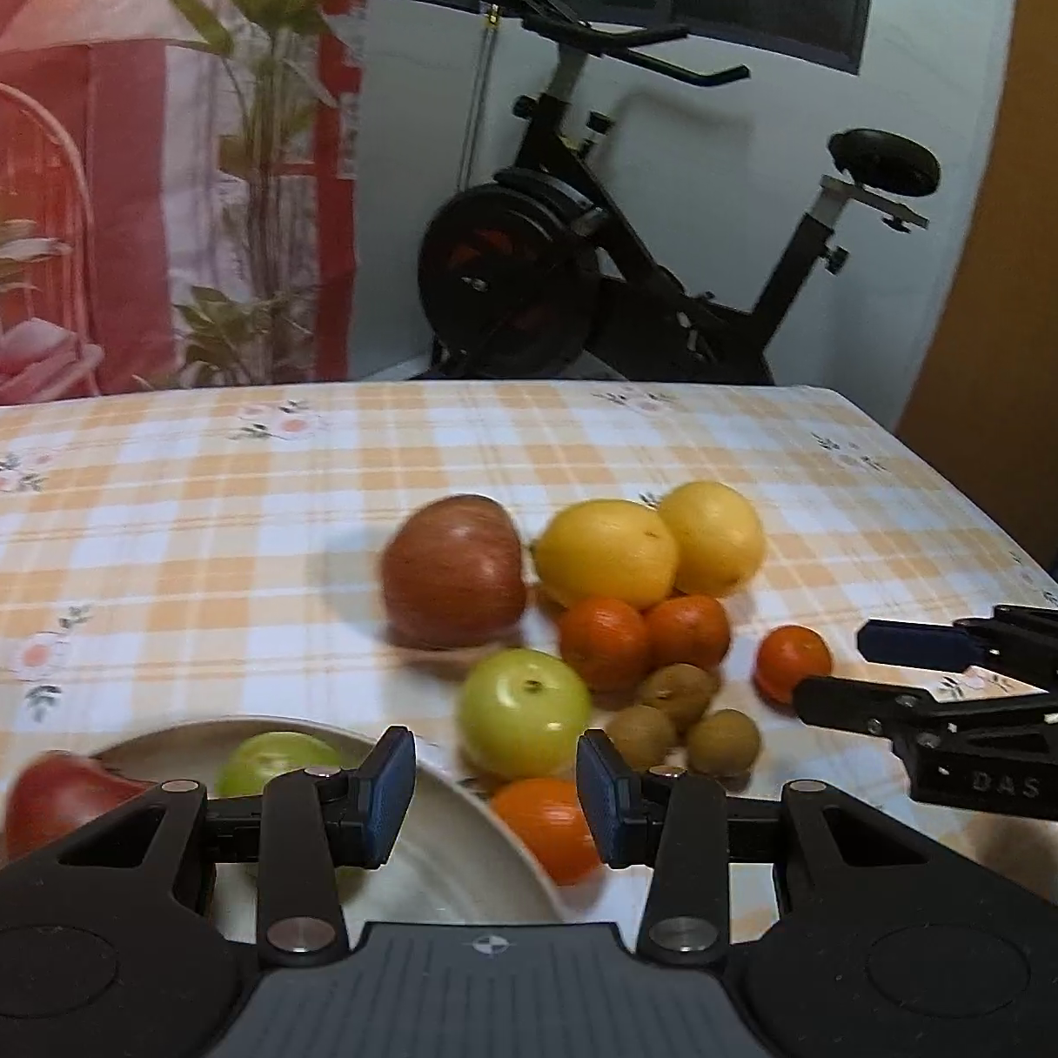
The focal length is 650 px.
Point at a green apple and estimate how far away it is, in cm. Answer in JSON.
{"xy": [523, 705], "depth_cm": 21.3}
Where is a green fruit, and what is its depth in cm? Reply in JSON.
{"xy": [267, 755], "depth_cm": 17.3}
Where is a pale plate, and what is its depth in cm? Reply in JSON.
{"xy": [455, 866], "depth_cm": 19.3}
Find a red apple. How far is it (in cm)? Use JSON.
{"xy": [59, 791], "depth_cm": 13.8}
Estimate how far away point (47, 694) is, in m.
0.230
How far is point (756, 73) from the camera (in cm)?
97.1
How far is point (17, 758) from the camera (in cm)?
20.5
